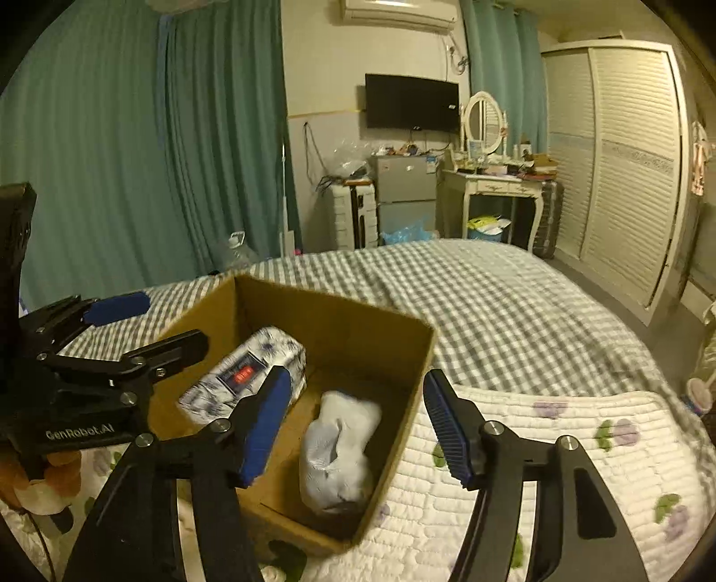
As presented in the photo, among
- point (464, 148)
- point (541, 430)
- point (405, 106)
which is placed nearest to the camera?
point (541, 430)

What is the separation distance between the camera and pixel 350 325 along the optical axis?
256mm

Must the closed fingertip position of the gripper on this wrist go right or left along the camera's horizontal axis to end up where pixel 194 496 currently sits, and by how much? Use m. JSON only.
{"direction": "left", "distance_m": 0.041}

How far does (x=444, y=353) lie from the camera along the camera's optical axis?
0.334 m

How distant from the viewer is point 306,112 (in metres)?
1.585

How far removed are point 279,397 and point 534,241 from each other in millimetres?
2411

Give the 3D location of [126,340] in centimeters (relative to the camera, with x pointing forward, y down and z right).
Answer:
(34.1, 6.7, -38.8)

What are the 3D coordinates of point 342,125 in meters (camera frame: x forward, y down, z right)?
(1.663, -1.226, -0.104)

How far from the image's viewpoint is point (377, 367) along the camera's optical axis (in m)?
0.271

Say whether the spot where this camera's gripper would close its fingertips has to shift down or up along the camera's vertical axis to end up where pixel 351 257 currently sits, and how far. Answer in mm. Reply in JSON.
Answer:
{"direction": "up", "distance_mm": 120}

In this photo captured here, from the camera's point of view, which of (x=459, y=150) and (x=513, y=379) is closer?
(x=513, y=379)

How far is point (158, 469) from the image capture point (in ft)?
0.175

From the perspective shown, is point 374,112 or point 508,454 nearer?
point 508,454

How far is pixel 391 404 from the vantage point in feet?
0.868

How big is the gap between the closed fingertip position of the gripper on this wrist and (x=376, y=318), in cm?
11.5

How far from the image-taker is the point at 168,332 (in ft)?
0.676

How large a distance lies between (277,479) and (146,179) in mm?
1860

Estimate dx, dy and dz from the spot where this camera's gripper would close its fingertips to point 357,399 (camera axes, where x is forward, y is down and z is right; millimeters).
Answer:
(145, 66, 0)

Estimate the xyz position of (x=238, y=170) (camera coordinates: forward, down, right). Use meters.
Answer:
(1.718, -0.944, -0.863)

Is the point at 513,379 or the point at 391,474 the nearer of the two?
the point at 391,474

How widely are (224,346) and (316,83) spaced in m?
1.977

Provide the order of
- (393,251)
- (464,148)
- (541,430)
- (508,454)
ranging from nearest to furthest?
(508,454), (541,430), (393,251), (464,148)

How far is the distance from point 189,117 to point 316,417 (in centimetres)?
219.9

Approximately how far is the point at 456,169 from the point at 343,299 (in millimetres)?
1858

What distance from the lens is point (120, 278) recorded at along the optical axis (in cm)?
101.5

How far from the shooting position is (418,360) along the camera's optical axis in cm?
24.4

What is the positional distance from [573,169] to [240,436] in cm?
265.8
